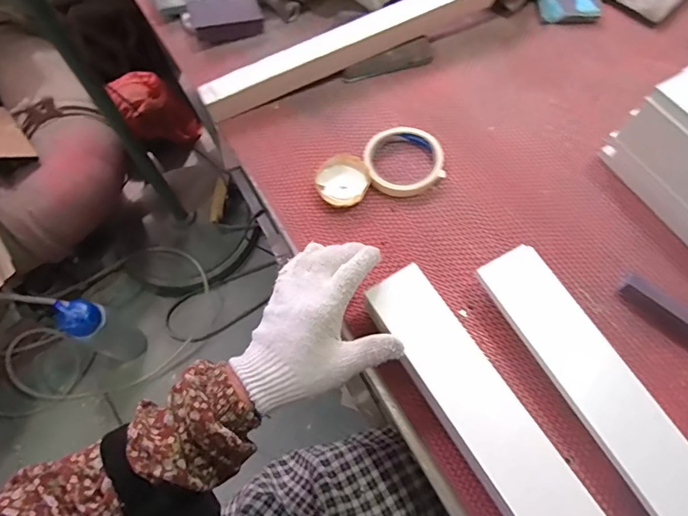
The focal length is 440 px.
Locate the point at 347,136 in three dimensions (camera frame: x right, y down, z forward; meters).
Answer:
(0.005, -0.157, 0.566)

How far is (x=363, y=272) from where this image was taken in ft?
1.302

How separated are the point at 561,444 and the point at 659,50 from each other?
0.526 metres

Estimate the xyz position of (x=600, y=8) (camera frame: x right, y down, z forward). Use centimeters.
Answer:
(36.3, -35.2, 61.2)

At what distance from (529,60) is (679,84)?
20.4cm

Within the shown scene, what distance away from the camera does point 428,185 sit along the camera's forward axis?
0.517 m

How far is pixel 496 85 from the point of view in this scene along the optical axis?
0.575 m

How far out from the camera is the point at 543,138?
0.539m

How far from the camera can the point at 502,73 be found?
0.582m

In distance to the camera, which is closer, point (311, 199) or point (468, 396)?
point (468, 396)

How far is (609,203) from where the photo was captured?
501mm

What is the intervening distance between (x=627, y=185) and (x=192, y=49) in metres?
0.601

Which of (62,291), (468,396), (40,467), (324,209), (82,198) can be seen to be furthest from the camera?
(62,291)

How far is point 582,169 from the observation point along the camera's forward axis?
51.7cm

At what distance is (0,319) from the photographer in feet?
3.397

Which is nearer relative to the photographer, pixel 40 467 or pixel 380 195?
pixel 40 467

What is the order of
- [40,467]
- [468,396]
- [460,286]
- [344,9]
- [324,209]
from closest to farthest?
[40,467]
[468,396]
[460,286]
[324,209]
[344,9]

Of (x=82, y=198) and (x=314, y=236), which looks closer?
(x=314, y=236)

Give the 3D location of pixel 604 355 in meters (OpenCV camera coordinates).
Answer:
(0.245, 0.092, 0.411)

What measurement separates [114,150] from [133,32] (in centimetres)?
58.8

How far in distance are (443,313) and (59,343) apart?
113.3cm

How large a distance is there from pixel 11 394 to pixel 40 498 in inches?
39.09

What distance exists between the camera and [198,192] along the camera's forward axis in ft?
4.456
